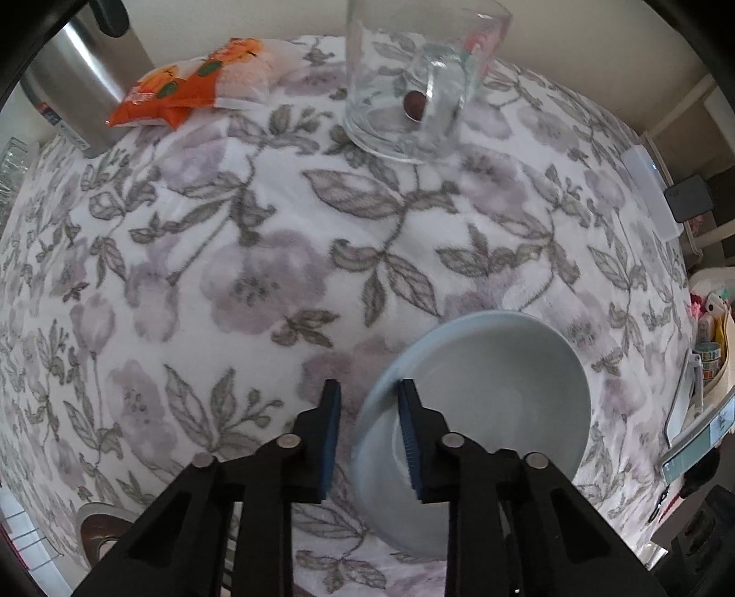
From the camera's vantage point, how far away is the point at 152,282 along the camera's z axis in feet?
0.480

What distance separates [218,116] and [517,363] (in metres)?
0.268

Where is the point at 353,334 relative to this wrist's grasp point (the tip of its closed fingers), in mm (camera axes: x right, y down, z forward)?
(-6, -25, 19)

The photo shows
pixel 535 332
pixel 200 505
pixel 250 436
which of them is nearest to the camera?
pixel 200 505

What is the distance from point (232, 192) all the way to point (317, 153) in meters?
0.060

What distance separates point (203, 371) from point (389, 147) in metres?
0.178

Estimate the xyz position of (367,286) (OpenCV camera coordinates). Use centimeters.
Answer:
(0.0, -1.6, 15.2)

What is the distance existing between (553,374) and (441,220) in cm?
10.6

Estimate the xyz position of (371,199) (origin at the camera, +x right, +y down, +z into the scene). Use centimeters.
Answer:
(0.3, -6.9, 15.6)

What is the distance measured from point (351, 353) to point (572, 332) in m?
0.145

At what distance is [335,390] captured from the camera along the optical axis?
0.355 feet

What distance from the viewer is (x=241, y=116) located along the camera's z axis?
0.160m

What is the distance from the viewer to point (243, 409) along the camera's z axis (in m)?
0.141

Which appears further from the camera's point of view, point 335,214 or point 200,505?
point 335,214

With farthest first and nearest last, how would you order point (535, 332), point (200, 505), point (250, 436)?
point (250, 436) → point (535, 332) → point (200, 505)

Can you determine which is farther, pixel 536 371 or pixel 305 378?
pixel 305 378

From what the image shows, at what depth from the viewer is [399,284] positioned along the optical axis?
15.3 cm

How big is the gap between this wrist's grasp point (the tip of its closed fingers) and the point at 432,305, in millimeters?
59

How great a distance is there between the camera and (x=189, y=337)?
14.4 centimetres

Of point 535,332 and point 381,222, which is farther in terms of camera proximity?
point 381,222

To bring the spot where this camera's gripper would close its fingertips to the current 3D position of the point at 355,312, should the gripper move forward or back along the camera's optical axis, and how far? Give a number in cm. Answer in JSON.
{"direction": "forward", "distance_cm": 2.0}

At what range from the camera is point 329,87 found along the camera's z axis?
170mm

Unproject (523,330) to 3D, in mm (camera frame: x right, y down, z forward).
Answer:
(69, 7, 110)

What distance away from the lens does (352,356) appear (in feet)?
0.485

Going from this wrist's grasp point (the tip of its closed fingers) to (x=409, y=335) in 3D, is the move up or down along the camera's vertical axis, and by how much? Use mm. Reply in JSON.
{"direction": "up", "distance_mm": 24}

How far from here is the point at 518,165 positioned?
6.47 inches
